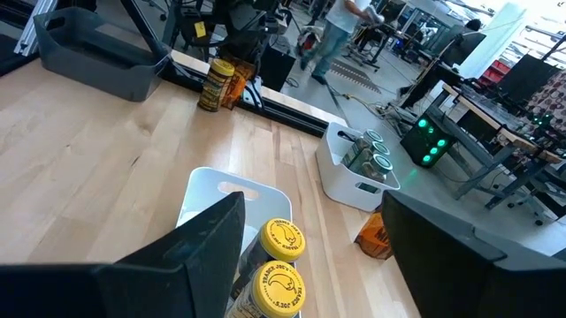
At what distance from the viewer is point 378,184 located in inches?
21.74

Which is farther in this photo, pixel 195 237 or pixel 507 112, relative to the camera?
pixel 507 112

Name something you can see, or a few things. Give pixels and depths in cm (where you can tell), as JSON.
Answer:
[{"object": "tub", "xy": [97, 49], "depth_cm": 60.5}, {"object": "person", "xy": [333, 26]}]

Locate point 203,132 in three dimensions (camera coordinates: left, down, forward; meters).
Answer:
(0.155, -0.048, 0.567)

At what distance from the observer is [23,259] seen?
0.279m

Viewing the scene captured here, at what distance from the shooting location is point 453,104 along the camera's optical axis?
3.505 metres

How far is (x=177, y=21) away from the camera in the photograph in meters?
0.465

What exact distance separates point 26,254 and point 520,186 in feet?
13.719

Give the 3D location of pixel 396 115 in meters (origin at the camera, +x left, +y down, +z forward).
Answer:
(-1.683, -0.618, 4.209)

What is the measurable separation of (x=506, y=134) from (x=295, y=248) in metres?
3.400

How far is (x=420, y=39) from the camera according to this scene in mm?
4799

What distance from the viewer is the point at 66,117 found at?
44.0 cm

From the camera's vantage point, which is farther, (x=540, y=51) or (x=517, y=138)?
(x=540, y=51)

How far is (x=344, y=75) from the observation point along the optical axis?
491.9 centimetres

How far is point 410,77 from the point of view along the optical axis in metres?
5.057

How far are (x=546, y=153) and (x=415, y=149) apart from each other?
3.979ft

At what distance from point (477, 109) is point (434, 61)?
86.0cm

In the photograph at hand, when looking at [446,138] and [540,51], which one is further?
[540,51]
